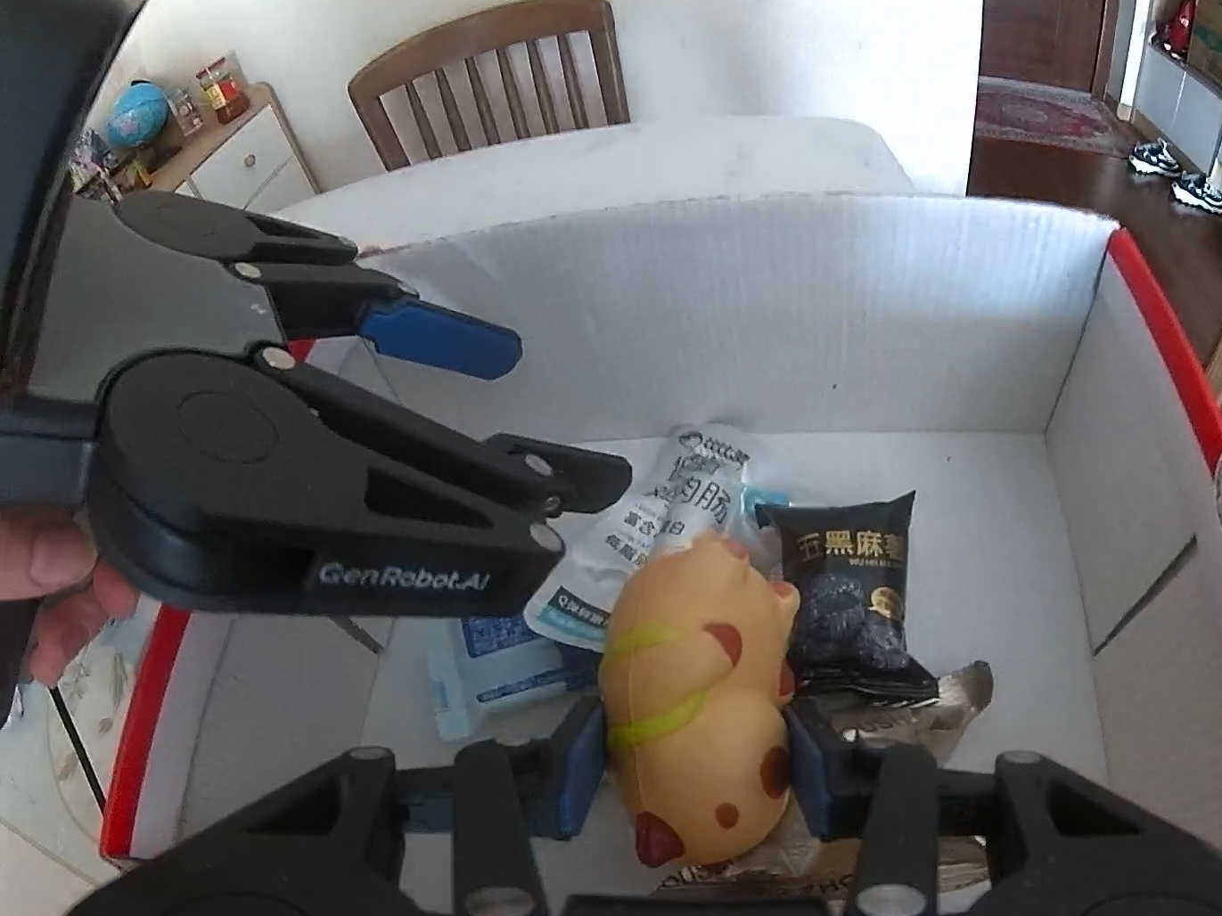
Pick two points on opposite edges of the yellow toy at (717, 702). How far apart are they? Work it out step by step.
Physical size ≈ 3.8 cm
Edge pixels: (601, 697), (786, 705)
Size in the image = sqrt((786 - 601)^2 + (705 - 697)^2) = 185 px
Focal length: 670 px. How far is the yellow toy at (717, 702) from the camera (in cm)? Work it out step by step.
Distance from the camera = focal length * physical size / size in the image = 670 * 3.8 / 185 = 13.8 cm
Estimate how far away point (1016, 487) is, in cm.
24.3
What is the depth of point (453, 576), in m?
0.109
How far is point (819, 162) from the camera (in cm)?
38.7
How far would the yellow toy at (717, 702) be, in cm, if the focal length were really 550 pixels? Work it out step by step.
Distance from the camera = focal length * physical size / size in the image = 550 * 3.8 / 185 = 11.3 cm
